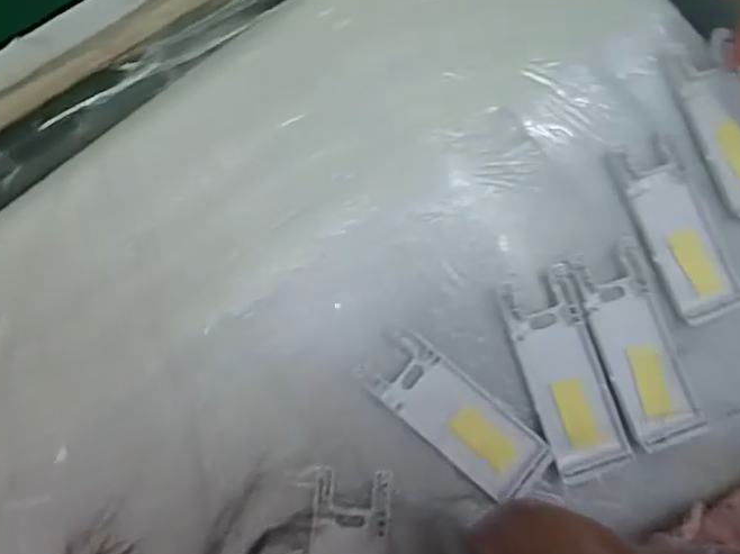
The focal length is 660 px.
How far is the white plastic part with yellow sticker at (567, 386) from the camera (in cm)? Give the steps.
Edges: (510, 284), (583, 480)
Actual size ≈ 11.0 cm
Size in the image = sqrt((583 - 510)^2 + (480 - 284)^2) = 209 px
Distance = focal length * actual size / size in the image = 660 * 11.0 / 209 = 34.7 cm
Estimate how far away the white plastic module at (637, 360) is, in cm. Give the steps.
Edges: (577, 262), (655, 451)
Actual size ≈ 10.8 cm
Size in the image = sqrt((655 - 577)^2 + (451 - 262)^2) = 204 px
Distance = focal length * actual size / size in the image = 660 * 10.8 / 204 = 34.9 cm
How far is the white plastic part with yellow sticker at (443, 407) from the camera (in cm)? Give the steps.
Edges: (390, 337), (544, 473)
Actual size ≈ 10.8 cm
Size in the image = sqrt((544 - 390)^2 + (473 - 337)^2) = 205 px
Distance = focal length * actual size / size in the image = 660 * 10.8 / 205 = 34.8 cm
